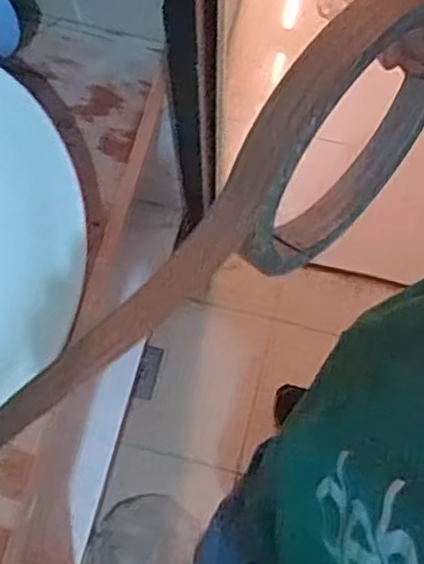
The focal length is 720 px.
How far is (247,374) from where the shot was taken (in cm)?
141.4

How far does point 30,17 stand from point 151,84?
0.151m

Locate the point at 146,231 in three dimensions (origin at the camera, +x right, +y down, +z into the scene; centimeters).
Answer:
(-11.5, -9.4, 129.6)

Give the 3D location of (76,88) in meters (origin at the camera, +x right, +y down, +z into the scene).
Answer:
(-0.145, -0.210, 0.772)

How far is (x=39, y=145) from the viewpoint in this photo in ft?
2.398

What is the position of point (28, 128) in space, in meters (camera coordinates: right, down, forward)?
(-0.184, -0.156, 0.725)

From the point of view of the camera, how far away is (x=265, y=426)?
1415mm

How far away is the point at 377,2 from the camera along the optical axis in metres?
0.308

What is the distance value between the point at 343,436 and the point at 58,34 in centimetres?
57.0

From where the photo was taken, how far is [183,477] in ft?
4.540

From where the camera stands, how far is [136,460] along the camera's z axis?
54.07 inches

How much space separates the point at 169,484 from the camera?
137.9 cm

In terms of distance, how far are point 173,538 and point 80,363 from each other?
112.5 centimetres

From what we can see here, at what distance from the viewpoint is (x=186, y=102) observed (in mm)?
988

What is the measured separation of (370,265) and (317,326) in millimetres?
162

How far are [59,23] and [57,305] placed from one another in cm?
32.7

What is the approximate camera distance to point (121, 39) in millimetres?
771
